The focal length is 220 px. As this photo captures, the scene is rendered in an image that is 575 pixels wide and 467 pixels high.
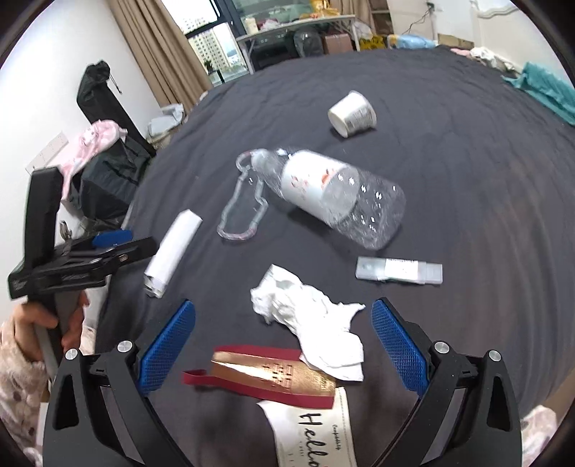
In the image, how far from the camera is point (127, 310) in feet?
0.73

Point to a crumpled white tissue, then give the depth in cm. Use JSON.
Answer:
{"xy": [313, 320], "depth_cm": 15.9}

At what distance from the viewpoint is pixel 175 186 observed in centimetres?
36.5

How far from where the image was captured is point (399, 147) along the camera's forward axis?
27.5 centimetres

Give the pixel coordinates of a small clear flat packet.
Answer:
(399, 271)

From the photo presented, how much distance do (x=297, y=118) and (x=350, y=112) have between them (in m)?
0.15

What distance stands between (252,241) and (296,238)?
51 mm

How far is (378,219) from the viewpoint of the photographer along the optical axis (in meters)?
0.17

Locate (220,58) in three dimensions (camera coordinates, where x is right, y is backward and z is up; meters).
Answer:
(-0.976, -2.497, 2.859)

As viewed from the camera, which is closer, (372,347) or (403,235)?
(372,347)

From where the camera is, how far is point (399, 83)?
43.3 centimetres

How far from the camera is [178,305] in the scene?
0.09 meters

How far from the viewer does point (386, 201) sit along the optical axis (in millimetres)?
160

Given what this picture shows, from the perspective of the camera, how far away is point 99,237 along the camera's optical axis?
0.663 feet

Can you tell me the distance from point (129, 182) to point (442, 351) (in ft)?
3.93

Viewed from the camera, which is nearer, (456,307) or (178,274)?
(456,307)

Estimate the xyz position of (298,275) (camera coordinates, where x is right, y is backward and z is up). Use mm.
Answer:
(15, -209, -33)

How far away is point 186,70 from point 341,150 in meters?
2.08

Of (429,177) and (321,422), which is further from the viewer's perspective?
(429,177)
